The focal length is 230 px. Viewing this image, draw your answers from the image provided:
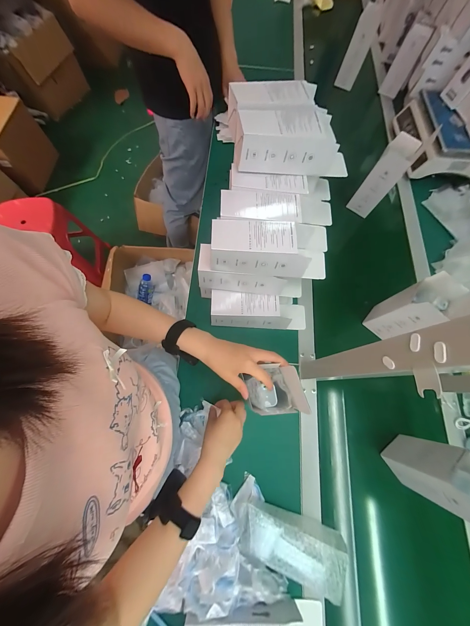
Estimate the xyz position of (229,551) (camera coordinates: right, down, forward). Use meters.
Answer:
(-0.010, 0.421, 0.398)

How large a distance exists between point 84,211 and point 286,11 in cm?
160.8

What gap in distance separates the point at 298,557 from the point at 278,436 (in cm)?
25.2

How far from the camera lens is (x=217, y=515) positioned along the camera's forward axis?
1.347ft

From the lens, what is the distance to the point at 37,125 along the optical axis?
1.68m

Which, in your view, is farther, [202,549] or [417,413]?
[417,413]

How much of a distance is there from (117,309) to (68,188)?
182.2 centimetres

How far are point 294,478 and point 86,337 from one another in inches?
22.31

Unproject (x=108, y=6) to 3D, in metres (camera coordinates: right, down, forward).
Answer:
(-0.286, -0.694, 0.508)

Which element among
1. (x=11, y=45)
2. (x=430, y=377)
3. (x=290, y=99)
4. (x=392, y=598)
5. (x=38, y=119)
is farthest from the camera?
(x=38, y=119)

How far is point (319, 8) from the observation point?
3.664 feet

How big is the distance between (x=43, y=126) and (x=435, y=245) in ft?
8.50

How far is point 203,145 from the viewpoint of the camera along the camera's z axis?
844mm

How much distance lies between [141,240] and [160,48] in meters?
1.12

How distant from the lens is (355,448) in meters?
1.03

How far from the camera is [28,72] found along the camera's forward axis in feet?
4.99

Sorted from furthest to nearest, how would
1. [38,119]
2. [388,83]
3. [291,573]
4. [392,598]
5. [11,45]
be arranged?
[38,119], [11,45], [388,83], [392,598], [291,573]

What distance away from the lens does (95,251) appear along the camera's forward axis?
1.44 m

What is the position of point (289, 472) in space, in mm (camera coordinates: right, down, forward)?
(134, 391, 551)

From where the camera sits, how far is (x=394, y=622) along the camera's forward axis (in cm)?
60.4

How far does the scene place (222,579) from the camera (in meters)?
0.38

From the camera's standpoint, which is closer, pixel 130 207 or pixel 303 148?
pixel 303 148
